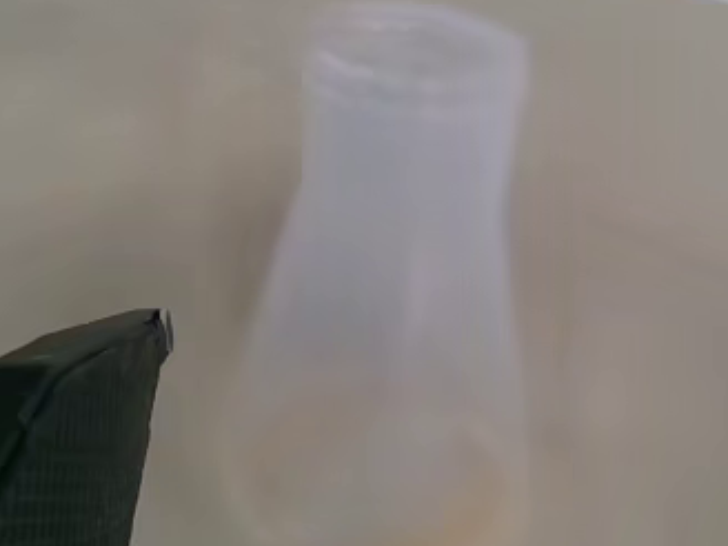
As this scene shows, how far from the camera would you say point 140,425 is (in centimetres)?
9.5

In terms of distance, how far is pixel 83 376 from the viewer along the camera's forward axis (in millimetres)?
78

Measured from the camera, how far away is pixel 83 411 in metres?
0.078

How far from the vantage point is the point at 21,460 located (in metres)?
0.067

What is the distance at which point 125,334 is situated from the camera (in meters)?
0.091

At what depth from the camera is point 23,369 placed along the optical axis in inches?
2.95

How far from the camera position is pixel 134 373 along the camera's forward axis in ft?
0.299

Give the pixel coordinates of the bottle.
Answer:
(400, 309)
